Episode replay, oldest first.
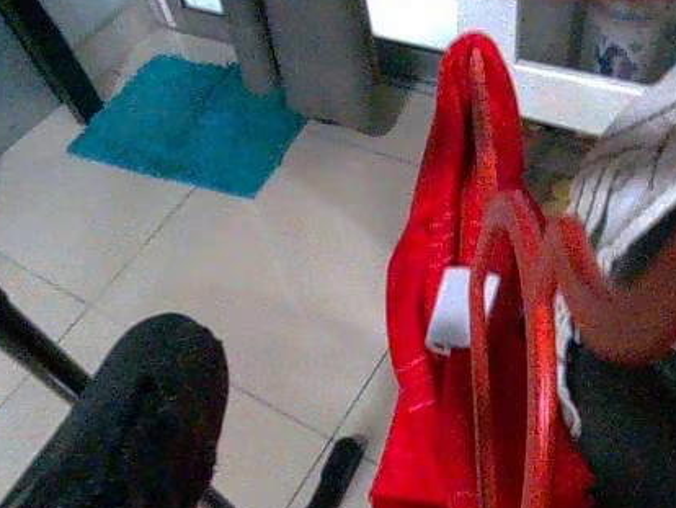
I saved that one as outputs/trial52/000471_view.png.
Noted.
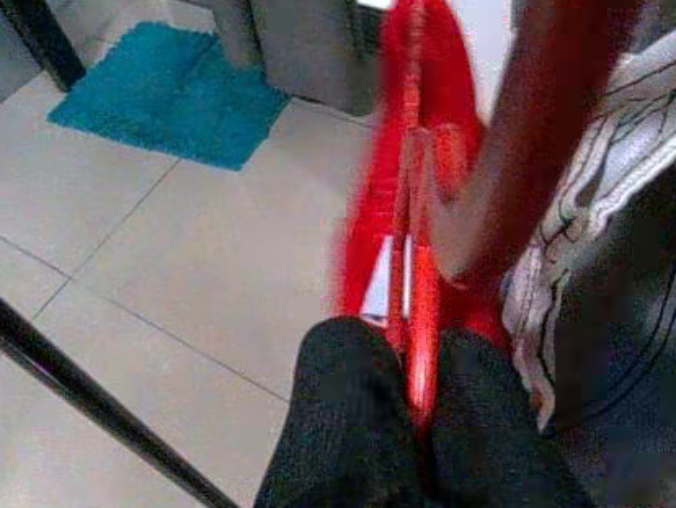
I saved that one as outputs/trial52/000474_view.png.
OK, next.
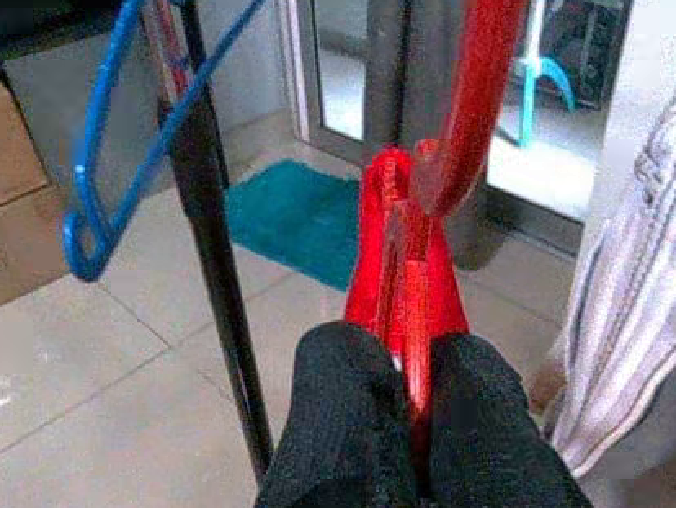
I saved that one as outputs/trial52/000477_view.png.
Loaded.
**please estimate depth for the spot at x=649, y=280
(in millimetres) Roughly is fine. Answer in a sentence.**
As far as I can tell, the spot at x=649, y=280 is 223 mm from the camera.

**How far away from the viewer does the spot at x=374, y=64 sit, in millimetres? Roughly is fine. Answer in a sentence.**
Measured from the camera, the spot at x=374, y=64 is 1174 mm away.

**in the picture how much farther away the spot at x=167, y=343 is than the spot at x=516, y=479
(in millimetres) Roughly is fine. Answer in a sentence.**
Relative to the camera, the spot at x=167, y=343 is deeper than the spot at x=516, y=479 by 1173 mm.

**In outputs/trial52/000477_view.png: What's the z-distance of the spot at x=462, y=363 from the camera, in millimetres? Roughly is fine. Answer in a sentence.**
From where the picture was taken, the spot at x=462, y=363 is about 82 mm away.

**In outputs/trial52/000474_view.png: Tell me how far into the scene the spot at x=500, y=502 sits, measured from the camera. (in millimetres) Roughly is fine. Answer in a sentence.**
Seen from the camera, the spot at x=500, y=502 lies at a depth of 61 mm.

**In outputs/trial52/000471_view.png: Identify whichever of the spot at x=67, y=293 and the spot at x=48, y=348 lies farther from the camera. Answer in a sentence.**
Of the spot at x=67, y=293 and the spot at x=48, y=348, the more remote from the camera is the spot at x=67, y=293.

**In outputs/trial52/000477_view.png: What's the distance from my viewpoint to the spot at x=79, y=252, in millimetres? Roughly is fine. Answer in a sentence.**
Seen from the camera, the spot at x=79, y=252 lies at a depth of 197 mm.

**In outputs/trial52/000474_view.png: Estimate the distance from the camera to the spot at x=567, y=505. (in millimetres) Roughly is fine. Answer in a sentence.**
The spot at x=567, y=505 sits 60 mm from the camera.

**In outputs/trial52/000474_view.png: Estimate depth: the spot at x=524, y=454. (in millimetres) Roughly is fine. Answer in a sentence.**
Looking through the camera, the spot at x=524, y=454 is about 64 mm away.

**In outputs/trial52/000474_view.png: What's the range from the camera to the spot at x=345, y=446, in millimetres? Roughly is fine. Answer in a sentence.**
Looking through the camera, the spot at x=345, y=446 is about 64 mm away.

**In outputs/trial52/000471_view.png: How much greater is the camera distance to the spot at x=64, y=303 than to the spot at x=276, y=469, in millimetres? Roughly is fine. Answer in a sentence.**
Along the optical axis, the spot at x=64, y=303 is offset behind the spot at x=276, y=469 by 252 mm.

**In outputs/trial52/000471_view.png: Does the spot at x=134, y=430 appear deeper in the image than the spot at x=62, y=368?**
No

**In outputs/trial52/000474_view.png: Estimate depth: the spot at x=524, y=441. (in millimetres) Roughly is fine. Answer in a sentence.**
The spot at x=524, y=441 appears at a camera distance of 66 mm.

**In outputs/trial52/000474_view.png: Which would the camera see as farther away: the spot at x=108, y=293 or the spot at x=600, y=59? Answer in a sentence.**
Of the spot at x=108, y=293 and the spot at x=600, y=59, the one farther from the camera is the spot at x=108, y=293.

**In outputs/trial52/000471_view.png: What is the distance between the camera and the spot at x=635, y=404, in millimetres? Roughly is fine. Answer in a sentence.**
The z-distance from the camera to the spot at x=635, y=404 is 76 mm.

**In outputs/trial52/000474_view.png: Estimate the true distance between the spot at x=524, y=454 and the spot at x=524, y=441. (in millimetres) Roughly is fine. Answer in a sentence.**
The spot at x=524, y=454 and the spot at x=524, y=441 are 2 mm apart.

